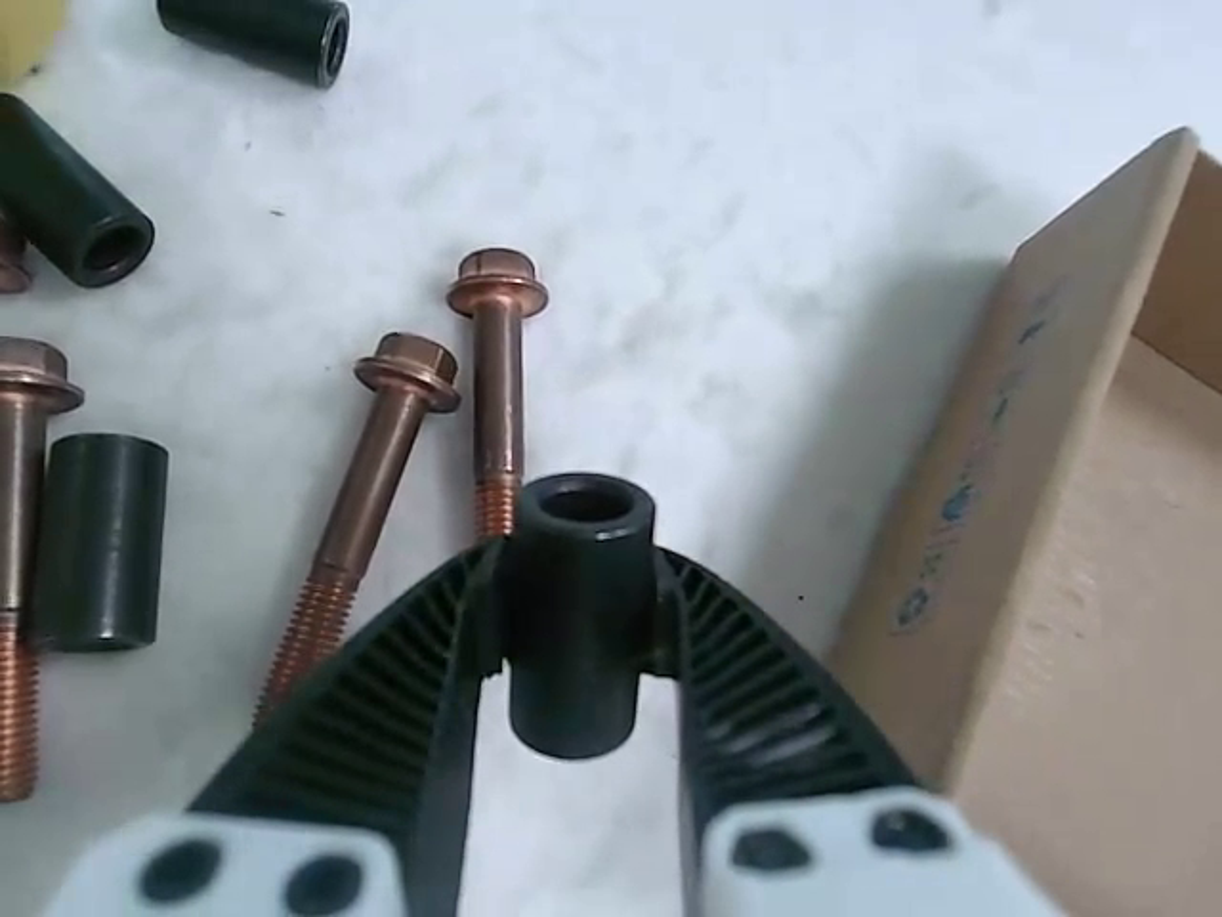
<question>Let me know whether the dark sleeve exceeds 0.5 inches in width. (Y/N)</question>
<answer>Y</answer>
<question>What's the camera depth reading for the dark sleeve (inches)? A rough figure will do.</question>
<answer>5 inches or so.</answer>
